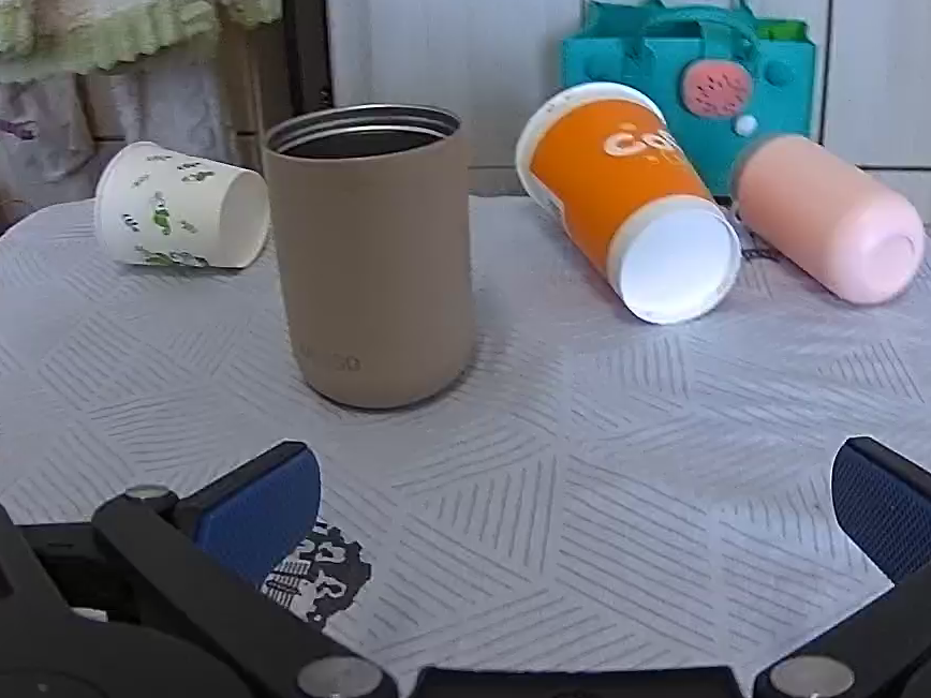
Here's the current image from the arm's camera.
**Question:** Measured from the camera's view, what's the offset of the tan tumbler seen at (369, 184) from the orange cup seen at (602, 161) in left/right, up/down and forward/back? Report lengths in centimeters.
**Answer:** Left 8.1 cm, then down 2.4 cm, then back 12.9 cm.

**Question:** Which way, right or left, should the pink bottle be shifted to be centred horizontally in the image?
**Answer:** Left.

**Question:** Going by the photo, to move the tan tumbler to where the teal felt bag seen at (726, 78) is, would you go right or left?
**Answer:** Right.

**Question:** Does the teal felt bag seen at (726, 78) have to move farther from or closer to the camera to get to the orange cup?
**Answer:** Closer.

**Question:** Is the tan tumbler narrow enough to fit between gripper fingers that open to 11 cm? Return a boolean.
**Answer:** True

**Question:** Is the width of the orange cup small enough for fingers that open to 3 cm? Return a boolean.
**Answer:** False

